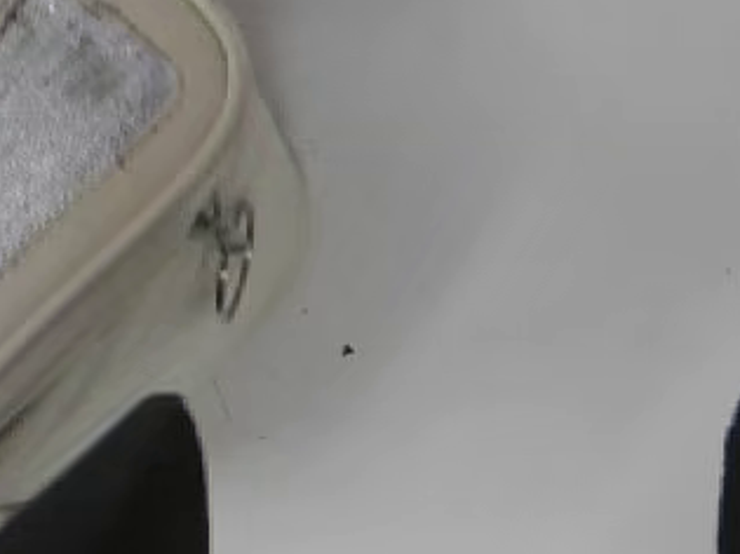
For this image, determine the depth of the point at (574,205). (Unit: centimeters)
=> 37.5 cm.
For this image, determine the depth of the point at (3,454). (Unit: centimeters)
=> 25.2 cm.
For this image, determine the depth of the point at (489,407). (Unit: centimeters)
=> 36.5 cm.
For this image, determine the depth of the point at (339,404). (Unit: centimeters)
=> 36.7 cm.
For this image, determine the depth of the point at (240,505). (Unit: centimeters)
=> 36.3 cm.
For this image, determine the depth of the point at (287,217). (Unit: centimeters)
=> 35.3 cm.
